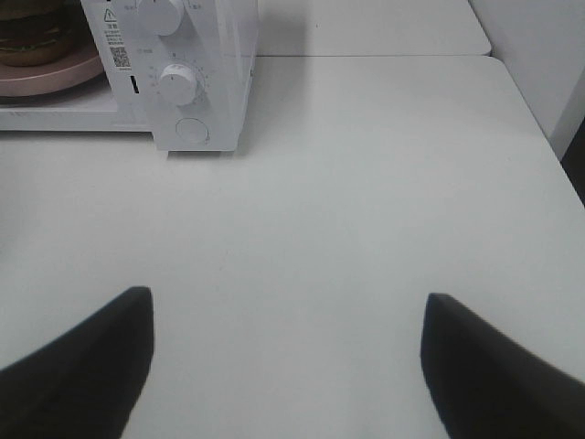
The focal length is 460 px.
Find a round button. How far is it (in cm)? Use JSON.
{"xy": [159, 16], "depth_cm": 39.3}
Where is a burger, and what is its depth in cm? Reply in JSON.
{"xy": [37, 36], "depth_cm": 53.4}
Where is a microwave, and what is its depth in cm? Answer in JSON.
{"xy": [163, 68], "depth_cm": 44.4}
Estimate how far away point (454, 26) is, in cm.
72.6
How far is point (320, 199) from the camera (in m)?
0.48
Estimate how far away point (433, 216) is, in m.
0.46
